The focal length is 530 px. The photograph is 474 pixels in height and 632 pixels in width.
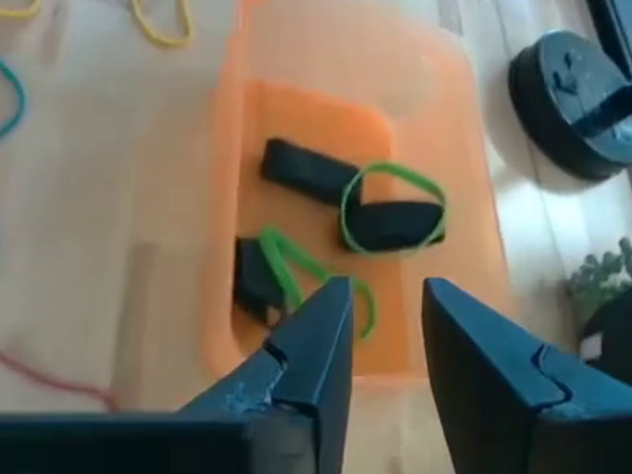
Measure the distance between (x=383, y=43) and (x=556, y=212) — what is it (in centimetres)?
18.3

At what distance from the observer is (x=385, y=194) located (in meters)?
0.305

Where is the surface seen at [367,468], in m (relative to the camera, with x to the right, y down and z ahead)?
(0.024, 0.104, 0.242)

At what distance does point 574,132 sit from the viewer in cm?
36.9

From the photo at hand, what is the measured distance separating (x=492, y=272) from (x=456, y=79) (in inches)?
4.58

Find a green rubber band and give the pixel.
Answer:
[390, 207]

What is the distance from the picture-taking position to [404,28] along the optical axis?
27.7cm

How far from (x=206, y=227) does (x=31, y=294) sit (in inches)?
2.98

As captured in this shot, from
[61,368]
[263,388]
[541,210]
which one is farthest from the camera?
[541,210]

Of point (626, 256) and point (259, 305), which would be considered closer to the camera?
point (259, 305)

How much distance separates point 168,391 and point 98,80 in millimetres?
148

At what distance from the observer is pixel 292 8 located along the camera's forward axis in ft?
0.855

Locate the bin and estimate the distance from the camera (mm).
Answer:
(320, 105), 310 mm

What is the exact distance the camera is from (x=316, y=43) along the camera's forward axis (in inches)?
11.16

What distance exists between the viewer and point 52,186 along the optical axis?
229 millimetres

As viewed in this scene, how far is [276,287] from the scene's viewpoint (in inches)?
9.45

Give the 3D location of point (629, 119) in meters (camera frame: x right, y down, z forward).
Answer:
(0.252, -0.094, 0.406)

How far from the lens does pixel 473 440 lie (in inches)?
3.15

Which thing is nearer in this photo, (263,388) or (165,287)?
(263,388)
